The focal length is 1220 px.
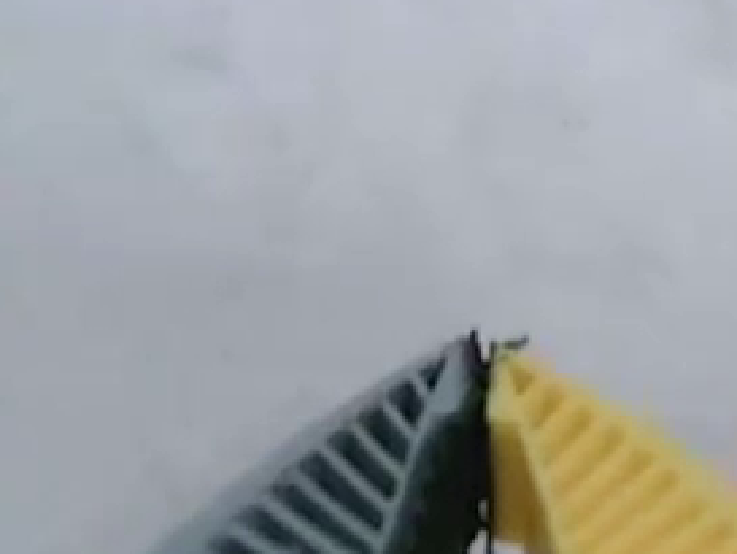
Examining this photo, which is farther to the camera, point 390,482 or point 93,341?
point 93,341

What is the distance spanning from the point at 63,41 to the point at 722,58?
8.1 cm

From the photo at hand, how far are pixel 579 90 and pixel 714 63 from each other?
0.056 ft

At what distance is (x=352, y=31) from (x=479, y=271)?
0.034 metres

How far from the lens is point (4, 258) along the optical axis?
15.8 centimetres

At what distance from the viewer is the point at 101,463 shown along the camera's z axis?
156 millimetres

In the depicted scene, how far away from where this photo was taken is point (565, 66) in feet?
0.480

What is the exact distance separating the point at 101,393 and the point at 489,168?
0.177 feet

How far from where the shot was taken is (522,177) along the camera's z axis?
0.484 ft

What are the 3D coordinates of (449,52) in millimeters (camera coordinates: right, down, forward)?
(10, -27, 149)

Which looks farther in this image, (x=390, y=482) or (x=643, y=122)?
(x=643, y=122)

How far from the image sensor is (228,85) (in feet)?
0.502

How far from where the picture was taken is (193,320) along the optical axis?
0.506 ft

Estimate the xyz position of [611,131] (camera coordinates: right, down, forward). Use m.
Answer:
(0.029, -0.018, 0.146)

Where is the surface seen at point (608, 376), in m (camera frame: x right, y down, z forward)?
(0.029, 0.012, 0.146)

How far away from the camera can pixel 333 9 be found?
0.494 ft

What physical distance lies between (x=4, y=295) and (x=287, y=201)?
3.6 centimetres

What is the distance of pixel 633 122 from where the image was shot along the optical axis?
0.145 m

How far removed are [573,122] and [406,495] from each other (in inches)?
2.38

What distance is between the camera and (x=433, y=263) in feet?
0.490
